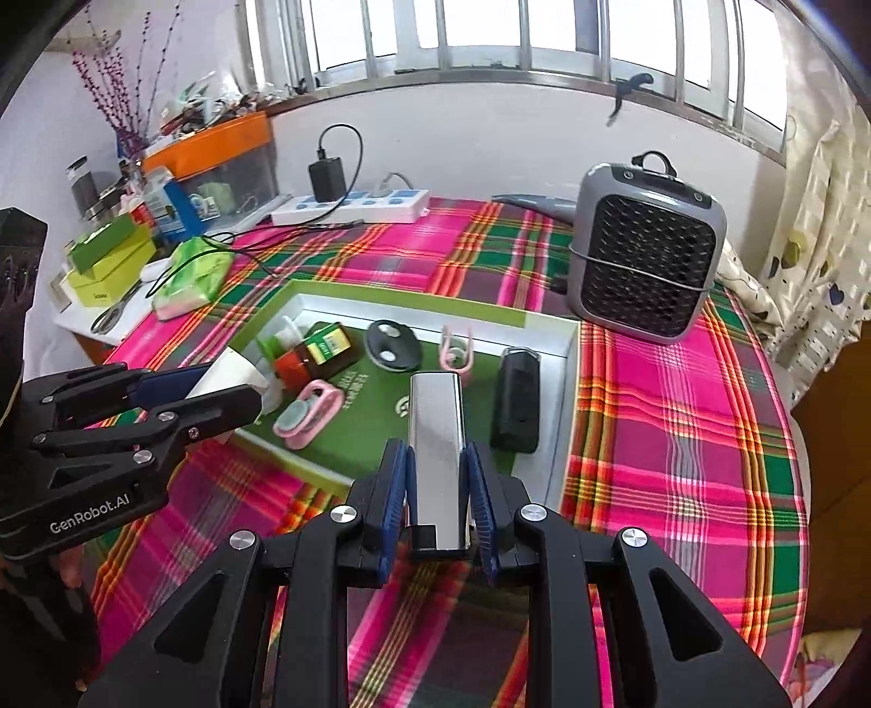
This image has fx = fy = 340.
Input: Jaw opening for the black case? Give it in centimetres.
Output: Width-wise, the black case comes in at 2.6 centimeters.
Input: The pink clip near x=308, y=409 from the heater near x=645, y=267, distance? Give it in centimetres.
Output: The heater lies at a distance from the pink clip of about 24.3 centimeters.
